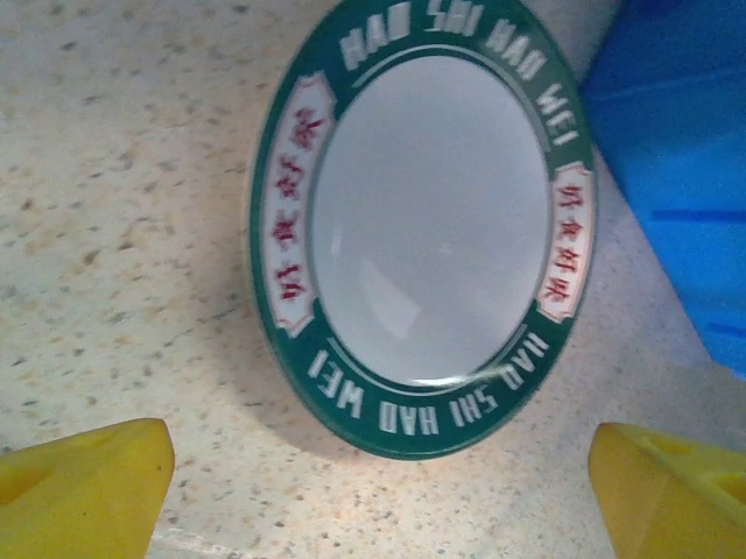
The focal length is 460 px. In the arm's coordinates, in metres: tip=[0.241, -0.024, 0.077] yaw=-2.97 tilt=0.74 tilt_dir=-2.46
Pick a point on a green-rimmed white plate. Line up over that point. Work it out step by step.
Green-rimmed white plate: pixel (426, 220)
Where the gripper would land: (249, 361)
Offset right in the picture ≈ 0.071 m
Offset up in the picture ≈ 0.046 m
Picture right, in the arm's axes = (cos(yaw), sin(yaw)) = (cos(-2.97), sin(-2.97)) = (-0.985, -0.171)
Picture up, in the arm's axes = (-sin(yaw), cos(yaw)) = (0.171, -0.985)
Move = offset right × picture right + offset up × picture up = 0.071 × (-0.985, -0.171) + 0.046 × (0.171, -0.985) = (-0.062, -0.057) m
New position = tip + move = (0.241, -0.024) + (-0.062, -0.057) = (0.179, -0.081) m
Length of the move = √((-0.062)² + (-0.057)²) = 0.084 m
Lined up before moving (within 0.02 m)? 0.084 ≥ 0.02, so no
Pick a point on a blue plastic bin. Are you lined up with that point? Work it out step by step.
Blue plastic bin: pixel (688, 153)
Where the gripper would land: (249, 361)
Offset right in the picture ≈ 0.202 m
Offset up in the picture ≈ 0.078 m
Picture right, in the arm's axes = (cos(yaw), sin(yaw)) = (cos(-2.97), sin(-2.97)) = (-0.985, -0.171)
Picture up, in the arm's axes = (-sin(yaw), cos(yaw)) = (0.171, -0.985)
Move = offset right × picture right + offset up × picture up = 0.202 × (-0.985, -0.171) + 0.078 × (0.171, -0.985) = (-0.186, -0.111) m
New position = tip + move = (0.241, -0.024) + (-0.186, -0.111) = (0.055, -0.135) m
Length of the move = √((-0.186)² + (-0.111)²) = 0.217 m
Lined up (within 0.02 m)? 0.217 ≥ 0.02, so no
